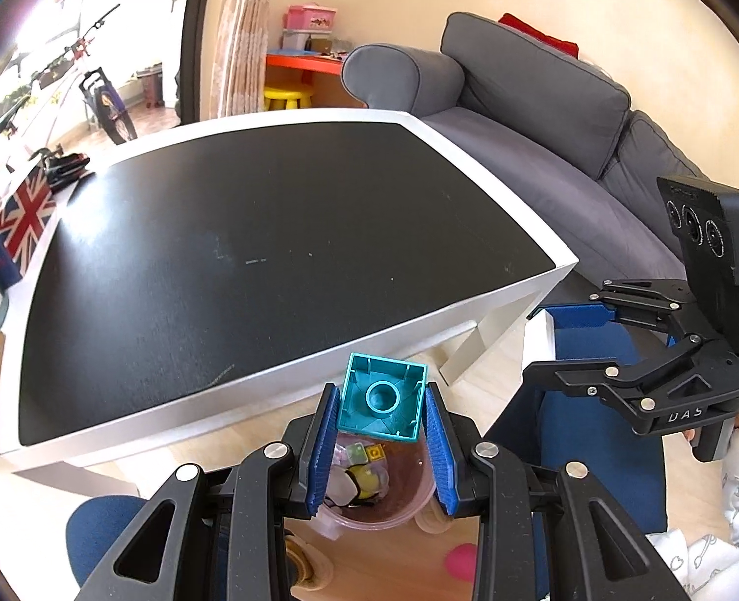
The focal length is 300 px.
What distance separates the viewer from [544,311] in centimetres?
17.8

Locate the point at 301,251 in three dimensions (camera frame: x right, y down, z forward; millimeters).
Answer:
(-63, -45, 270)

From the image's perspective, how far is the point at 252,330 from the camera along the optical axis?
21.1cm

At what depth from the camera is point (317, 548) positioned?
1.400ft

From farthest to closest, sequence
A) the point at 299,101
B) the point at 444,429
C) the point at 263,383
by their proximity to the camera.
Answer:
the point at 299,101 > the point at 263,383 > the point at 444,429

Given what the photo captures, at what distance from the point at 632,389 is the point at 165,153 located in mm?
587

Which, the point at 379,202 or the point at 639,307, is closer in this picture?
the point at 639,307

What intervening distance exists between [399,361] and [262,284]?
0.535 feet

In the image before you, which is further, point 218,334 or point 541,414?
point 541,414

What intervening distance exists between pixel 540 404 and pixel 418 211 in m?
0.274

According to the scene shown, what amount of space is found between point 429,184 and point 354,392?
0.365m

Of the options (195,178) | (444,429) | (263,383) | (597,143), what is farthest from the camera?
(597,143)

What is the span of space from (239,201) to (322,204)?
0.094 meters

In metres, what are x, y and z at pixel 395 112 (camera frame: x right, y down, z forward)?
(0.059, -0.459, 0.629)

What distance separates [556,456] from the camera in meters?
0.234

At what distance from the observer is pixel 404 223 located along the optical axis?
33.0cm

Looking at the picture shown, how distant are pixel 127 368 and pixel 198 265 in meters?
0.111

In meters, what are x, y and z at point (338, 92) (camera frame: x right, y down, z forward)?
(-0.191, -1.200, 1.436)

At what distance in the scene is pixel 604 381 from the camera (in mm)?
107

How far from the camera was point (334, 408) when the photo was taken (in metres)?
0.104

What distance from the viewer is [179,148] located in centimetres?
37.1

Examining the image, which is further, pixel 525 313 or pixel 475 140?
pixel 475 140

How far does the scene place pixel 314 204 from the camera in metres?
0.320
